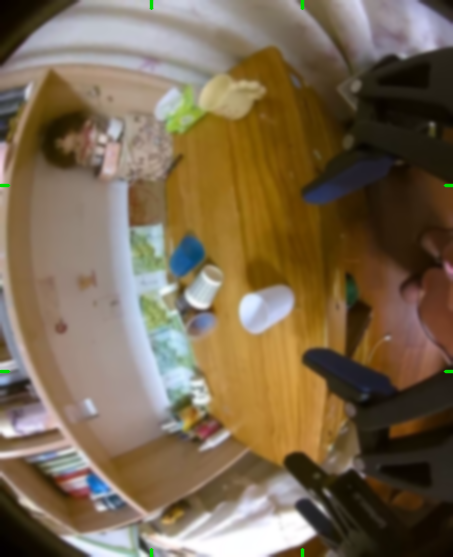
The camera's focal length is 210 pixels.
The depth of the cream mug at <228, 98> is 300 mm.
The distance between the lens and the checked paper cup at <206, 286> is 457 mm.
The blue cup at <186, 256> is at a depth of 484 mm.
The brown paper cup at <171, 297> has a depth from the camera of 579 mm.
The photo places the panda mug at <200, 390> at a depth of 600 mm.
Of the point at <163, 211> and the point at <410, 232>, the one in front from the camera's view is the point at <163, 211>.
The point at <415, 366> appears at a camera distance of 785 mm.
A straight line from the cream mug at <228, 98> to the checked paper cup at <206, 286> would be 390 mm long.
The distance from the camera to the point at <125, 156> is 452 mm.
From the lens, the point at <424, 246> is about 660 mm away.
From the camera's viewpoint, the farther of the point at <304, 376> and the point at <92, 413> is the point at <92, 413>.
